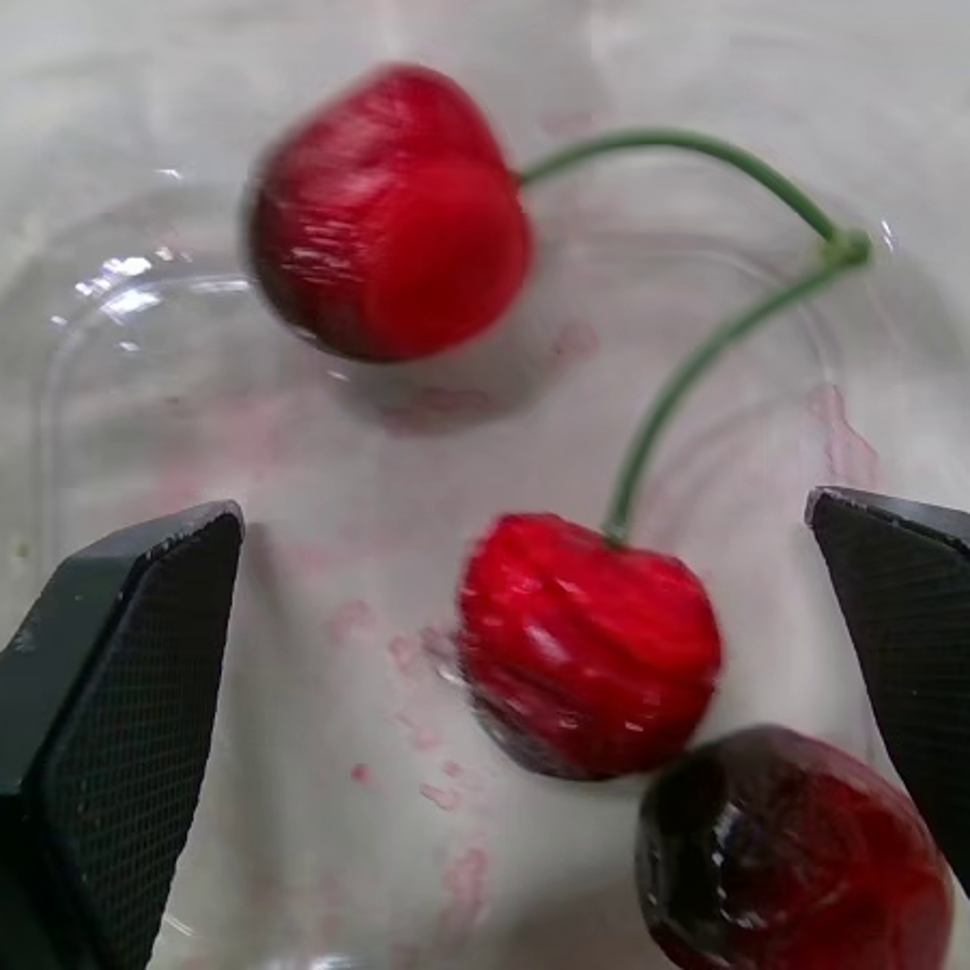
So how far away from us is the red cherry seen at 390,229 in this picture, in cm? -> roughly 8.9 cm
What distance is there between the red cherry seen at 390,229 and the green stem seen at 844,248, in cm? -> roughly 6.8 cm
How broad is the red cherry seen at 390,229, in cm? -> roughly 3.1 cm
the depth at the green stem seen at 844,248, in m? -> roughly 0.117 m
